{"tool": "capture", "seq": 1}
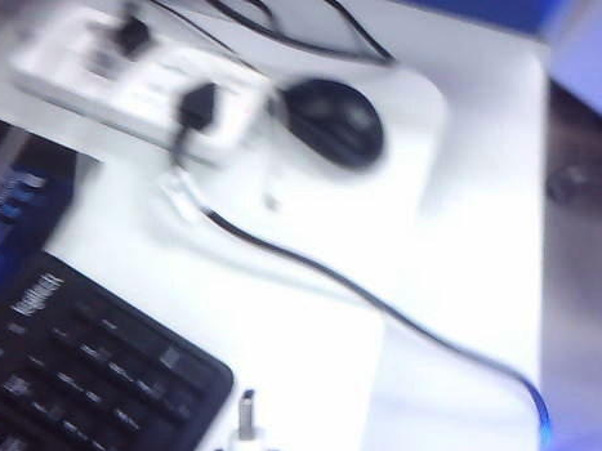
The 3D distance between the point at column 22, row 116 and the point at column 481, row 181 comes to 40.3 cm.
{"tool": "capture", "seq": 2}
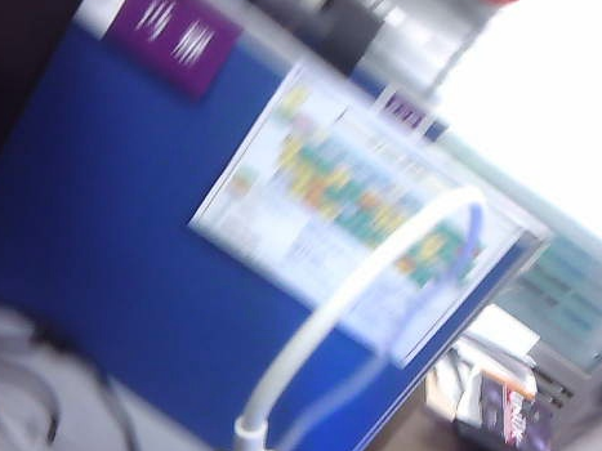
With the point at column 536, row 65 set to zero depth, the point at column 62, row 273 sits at -114.2 cm.
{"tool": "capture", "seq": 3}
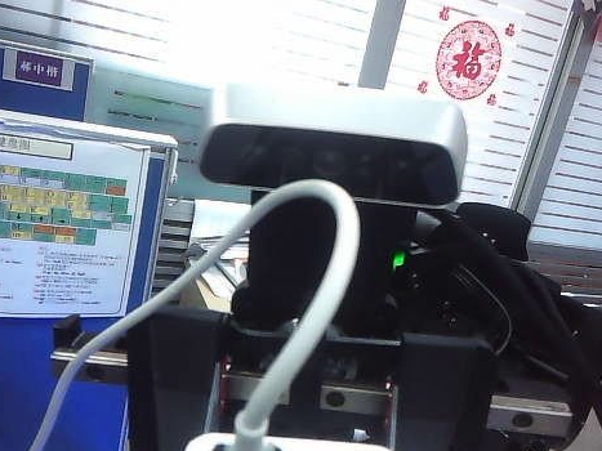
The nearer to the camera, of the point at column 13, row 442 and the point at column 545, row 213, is the point at column 13, row 442.
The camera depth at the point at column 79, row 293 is 60.1 cm.
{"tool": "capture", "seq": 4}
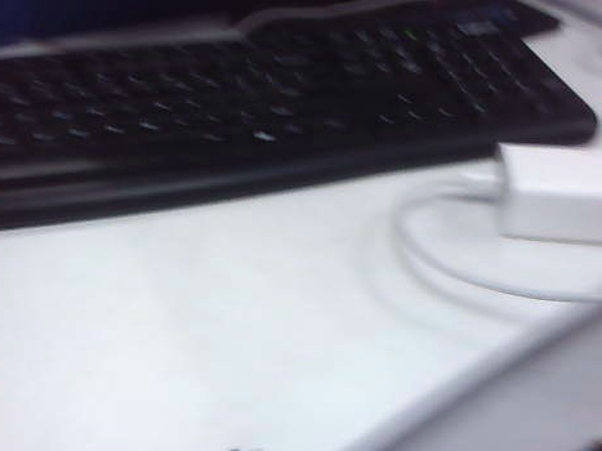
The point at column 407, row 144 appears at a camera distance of 33.8 cm.
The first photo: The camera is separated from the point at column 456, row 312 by 47.3 cm.
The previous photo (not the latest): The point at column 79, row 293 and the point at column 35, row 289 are 4.1 cm apart.
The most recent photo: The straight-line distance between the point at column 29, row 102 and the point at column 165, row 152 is 9.2 cm.
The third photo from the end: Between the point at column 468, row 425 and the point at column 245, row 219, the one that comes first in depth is the point at column 245, row 219.
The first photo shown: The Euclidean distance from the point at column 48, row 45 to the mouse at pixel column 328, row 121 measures 23.9 cm.
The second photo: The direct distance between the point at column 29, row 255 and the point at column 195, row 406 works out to 27.2 cm.
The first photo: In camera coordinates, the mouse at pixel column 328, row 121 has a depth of 47.2 cm.
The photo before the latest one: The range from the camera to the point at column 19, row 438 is 63.4 cm.
